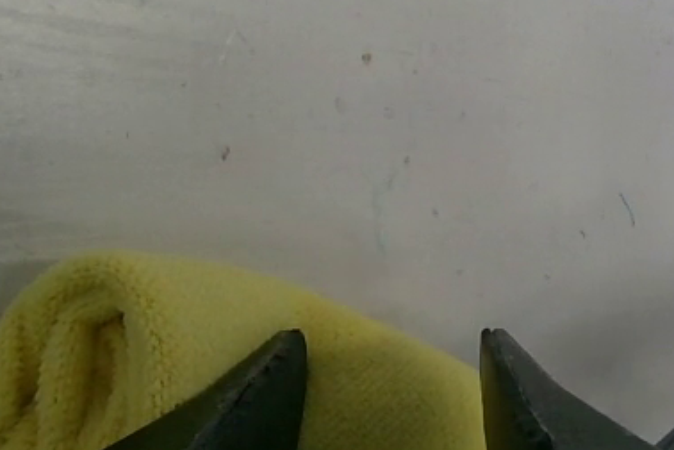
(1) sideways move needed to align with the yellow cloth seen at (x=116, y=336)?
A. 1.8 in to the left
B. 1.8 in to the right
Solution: A
